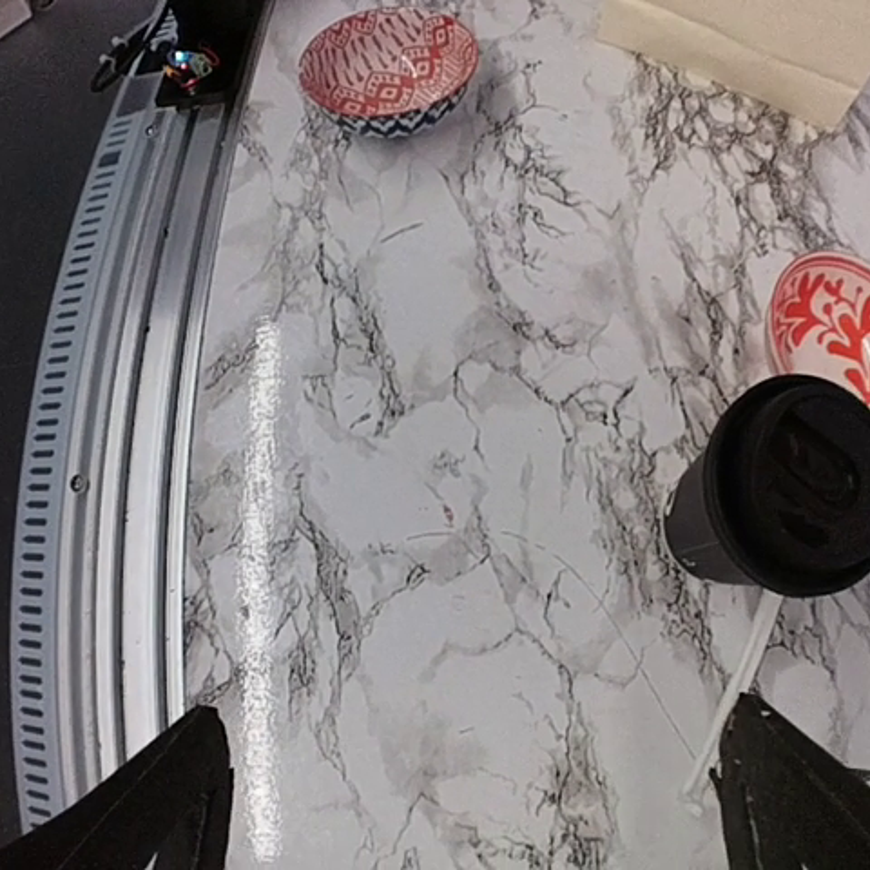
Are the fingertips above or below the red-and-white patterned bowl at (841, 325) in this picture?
Below
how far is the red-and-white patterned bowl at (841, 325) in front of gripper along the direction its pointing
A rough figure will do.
Around 0.27 m
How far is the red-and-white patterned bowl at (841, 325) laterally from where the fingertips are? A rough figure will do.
Right: 0.23 m
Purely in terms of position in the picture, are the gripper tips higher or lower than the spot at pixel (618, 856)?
Higher
